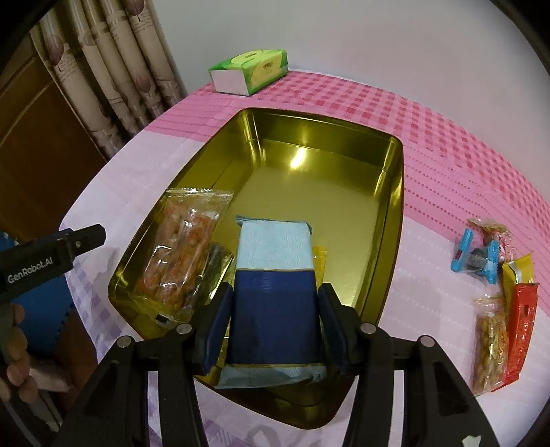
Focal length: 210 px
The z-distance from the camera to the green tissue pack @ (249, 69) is 281 millimetres.
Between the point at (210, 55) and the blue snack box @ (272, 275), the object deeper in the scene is the point at (210, 55).
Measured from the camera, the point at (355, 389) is 114 millimetres away.
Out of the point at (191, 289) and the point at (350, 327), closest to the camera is the point at (350, 327).
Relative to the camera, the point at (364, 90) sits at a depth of 302 millimetres.
